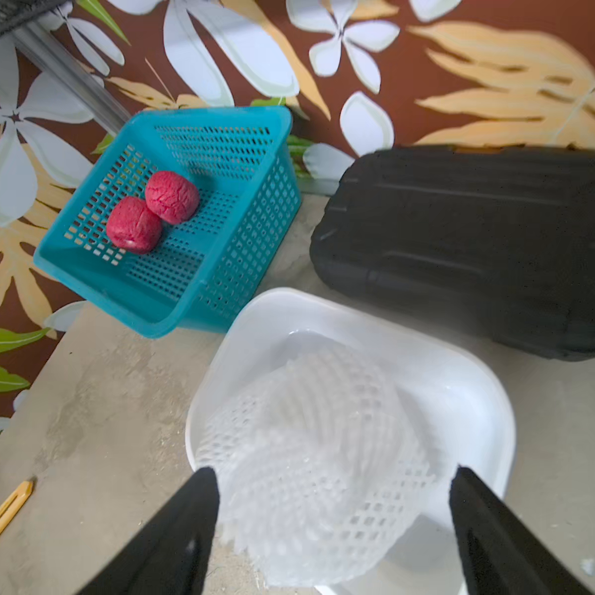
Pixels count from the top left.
1. Spatially speaking, is the white plastic tray at pixel (x=450, y=391) on the right-hand side of the gripper? Reply YES or NO.
YES.
2. Direction in the image for moving the black case at pixel (x=494, y=242) to the white plastic tray at pixel (x=450, y=391)? Answer up or down.
Down.
3. Suppose the gripper slides to the right. Is it moving toward the black case at pixel (x=494, y=242)? Reply YES or NO.
YES.
